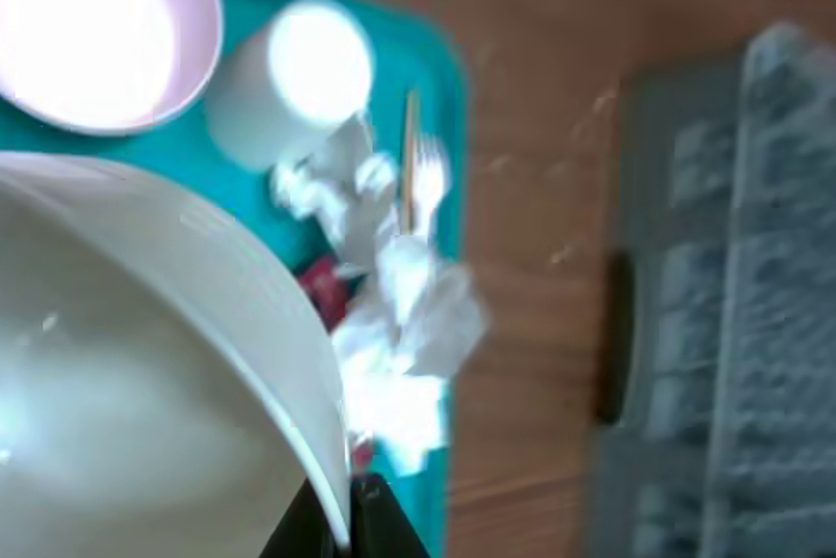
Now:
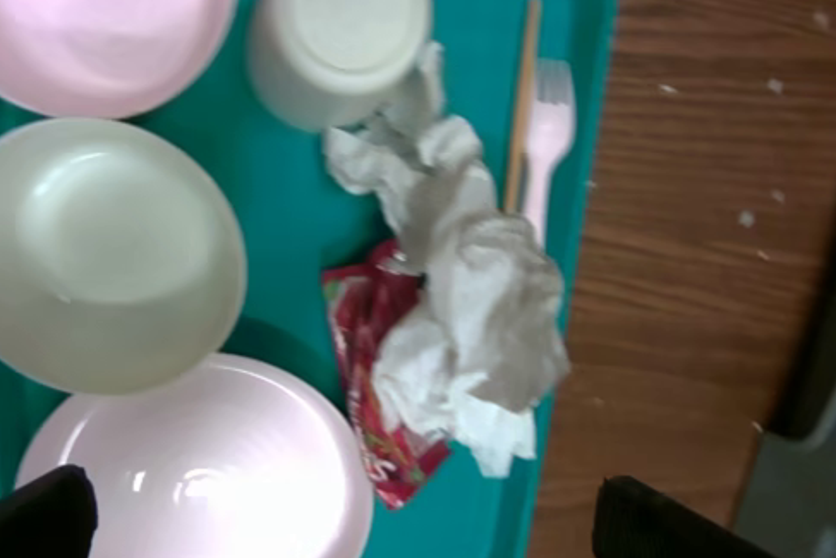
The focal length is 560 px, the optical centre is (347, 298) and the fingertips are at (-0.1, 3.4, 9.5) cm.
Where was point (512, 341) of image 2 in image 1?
[438, 318]
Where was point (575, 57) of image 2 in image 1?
[442, 133]
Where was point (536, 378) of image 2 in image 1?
[459, 343]
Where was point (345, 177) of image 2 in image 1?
[294, 202]
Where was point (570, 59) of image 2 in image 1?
[440, 133]
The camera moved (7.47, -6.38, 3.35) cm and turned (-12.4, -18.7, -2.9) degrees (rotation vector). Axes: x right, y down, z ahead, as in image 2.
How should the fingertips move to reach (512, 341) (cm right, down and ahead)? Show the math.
Same point in image 1: (438, 318)
Lens distortion: small
With the camera's turn undone = (438, 318) rotated by (12.4, 18.7, 2.9) degrees = (650, 200)
Shift in y = 200 - 341 = -141 px
Pixels from centre = 200 - 298 = -98 px
Depth = (focal length * move down - pixels from centre * move ahead) / shift = (560 * (-6.38) - (-98) * 3.35) / (-141) = (-3572.8 - (-328.3)) / (-141) = -3244.5 / (-141) = 23.0 cm
Right of the camera = (x - centre x) * depth / focal length = (512 - 347) * 23.0 / 560 = 6.8 cm
Down from the camera = (y - centre y) * depth / focal length = (341 - 298) * 23.0 / 560 = 1.8 cm
From the fingertips = (right, down, depth) - fingertips = (6.8, 1.8, 23.0) - (-0.1, 3.4, 9.5) = (6.9, -1.6, 13.5) cm
Would closing now pinch that exact spot? no
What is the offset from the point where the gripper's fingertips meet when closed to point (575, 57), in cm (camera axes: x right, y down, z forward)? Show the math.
Same point in image 1: (442, 133)
Lens distortion: small
With the camera's turn undone = (442, 133) rotated by (12.4, 18.7, 2.9) degrees = (686, -32)
Shift in x = 686 - 575 = 111 px
Pixels from centre = 686 - 347 = 339 px
Depth = (focal length * move right - pixels from centre * move ahead) / shift = (560 * 7.47 - 339 * 3.35) / 111 = (4183.2 - 1135.65) / 111 = 3047.55 / 111 = 27.5 cm
Right of the camera ≈ 11.3 cm
Down from the camera ≈ -11.9 cm
From the fingertips = (right, down, depth) - fingertips = (11.3, -11.9, 27.5) - (-0.1, 3.4, 9.5) = (11.4, -15.3, 18.0) cm
Would closing now pinch that exact spot? no
